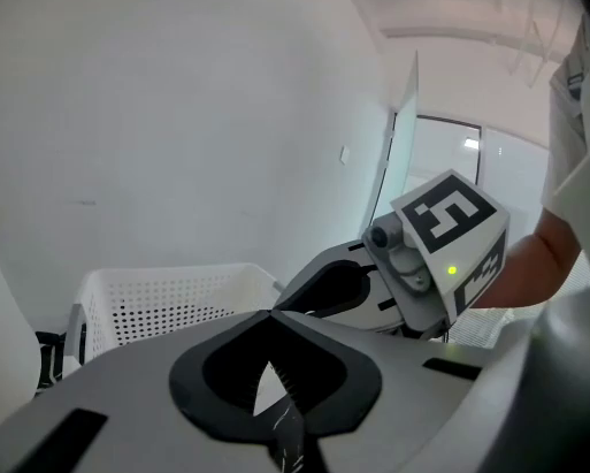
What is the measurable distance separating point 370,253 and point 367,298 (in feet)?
0.14

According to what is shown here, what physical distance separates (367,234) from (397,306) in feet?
0.24

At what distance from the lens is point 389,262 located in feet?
0.43

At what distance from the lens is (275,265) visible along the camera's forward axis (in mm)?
777

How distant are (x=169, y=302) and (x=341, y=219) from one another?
107.8cm

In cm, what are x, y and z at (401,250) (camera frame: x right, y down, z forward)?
(8.5, 1.2, 13.0)

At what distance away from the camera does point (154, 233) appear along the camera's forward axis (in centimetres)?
34.1

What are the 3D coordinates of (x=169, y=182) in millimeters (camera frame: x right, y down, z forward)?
(-295, -127, 333)

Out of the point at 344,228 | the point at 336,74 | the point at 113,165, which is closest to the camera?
the point at 113,165

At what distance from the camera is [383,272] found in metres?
0.14

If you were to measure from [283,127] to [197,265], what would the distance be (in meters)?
0.55

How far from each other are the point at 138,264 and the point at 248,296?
0.30 metres

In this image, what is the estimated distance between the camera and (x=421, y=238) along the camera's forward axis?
10.8 centimetres

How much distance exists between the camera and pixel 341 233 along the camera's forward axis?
1254 mm

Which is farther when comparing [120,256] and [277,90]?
[277,90]

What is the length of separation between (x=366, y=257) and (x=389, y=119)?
1.98 metres

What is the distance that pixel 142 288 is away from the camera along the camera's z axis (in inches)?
9.22

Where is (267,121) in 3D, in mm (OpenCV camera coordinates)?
(-80, -371, 485)

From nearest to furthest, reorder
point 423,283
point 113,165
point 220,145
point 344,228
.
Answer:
1. point 423,283
2. point 113,165
3. point 220,145
4. point 344,228

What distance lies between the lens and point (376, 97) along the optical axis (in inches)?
43.45

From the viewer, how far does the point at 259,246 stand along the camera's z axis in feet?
2.15

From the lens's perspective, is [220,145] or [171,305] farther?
[220,145]
